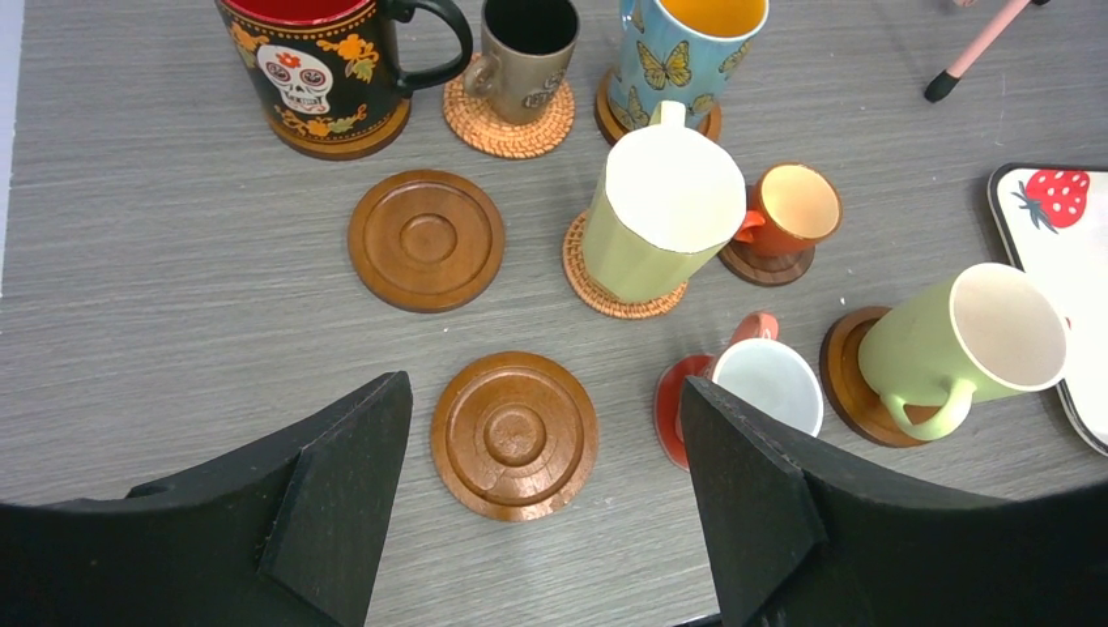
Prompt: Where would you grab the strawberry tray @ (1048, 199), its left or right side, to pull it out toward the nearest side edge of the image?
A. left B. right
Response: B. right

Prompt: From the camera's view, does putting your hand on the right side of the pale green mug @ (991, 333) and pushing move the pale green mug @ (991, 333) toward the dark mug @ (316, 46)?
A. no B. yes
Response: B. yes

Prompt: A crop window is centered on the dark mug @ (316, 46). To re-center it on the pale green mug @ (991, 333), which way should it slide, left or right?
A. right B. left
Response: A. right

